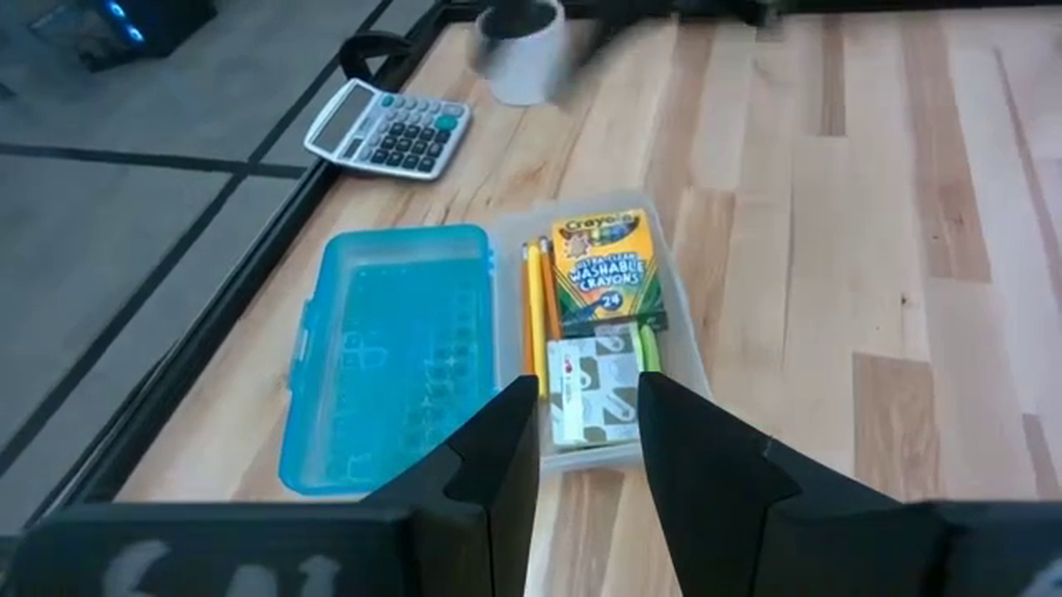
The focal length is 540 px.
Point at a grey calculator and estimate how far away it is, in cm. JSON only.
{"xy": [392, 128], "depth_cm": 58.0}
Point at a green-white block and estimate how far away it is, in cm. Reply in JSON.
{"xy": [594, 390], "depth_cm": 35.3}
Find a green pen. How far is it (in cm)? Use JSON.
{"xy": [649, 347], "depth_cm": 36.5}
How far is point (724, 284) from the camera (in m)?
0.415
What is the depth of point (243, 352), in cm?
45.4
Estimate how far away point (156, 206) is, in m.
2.288
